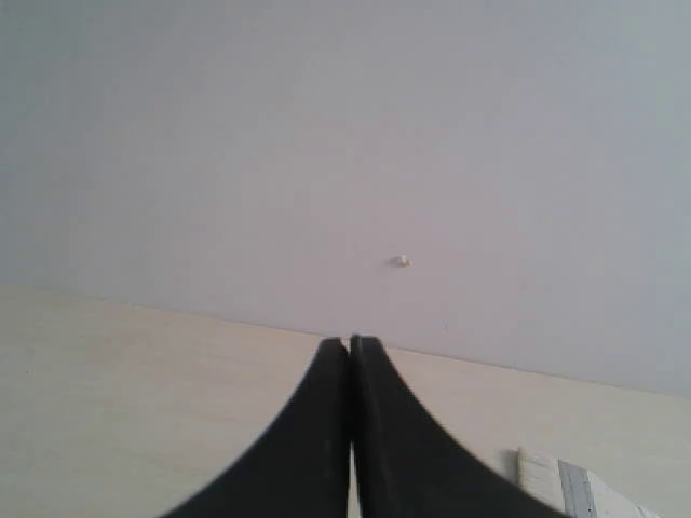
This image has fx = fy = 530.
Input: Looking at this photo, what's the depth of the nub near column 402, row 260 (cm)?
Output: 71.5 cm from the camera.
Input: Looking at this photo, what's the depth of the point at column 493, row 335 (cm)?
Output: 75.2 cm from the camera.
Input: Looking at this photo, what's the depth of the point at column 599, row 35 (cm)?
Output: 64.2 cm from the camera.
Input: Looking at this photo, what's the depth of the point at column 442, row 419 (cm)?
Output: 59.5 cm from the camera.
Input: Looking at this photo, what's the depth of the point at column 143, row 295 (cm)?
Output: 71.1 cm from the camera.
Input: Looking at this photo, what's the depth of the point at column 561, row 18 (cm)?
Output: 63.5 cm from the camera.
